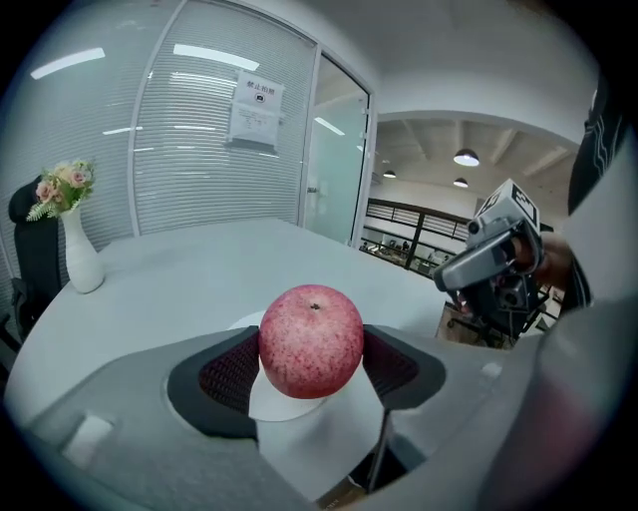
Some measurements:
**What's the straight distance from the point at (295,129) over to the apple seen at (311,341)? Answer in a sentence.**
The 3D distance between the point at (295,129) and the apple seen at (311,341) comes to 1311 millimetres.

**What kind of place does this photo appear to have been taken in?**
An office or meeting room

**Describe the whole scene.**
A gripper holds a reddish-pink apple between its dark fingers, above a white table with a vase of flowers on it. Behind the table are glass partitions with blinds and a paper notice, and an open area with hanging lamps is visible beyond. On the right, a person's hand holds a grey and black handheld device.

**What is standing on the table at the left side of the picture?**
It is a white vase holding a bunch of flowers.

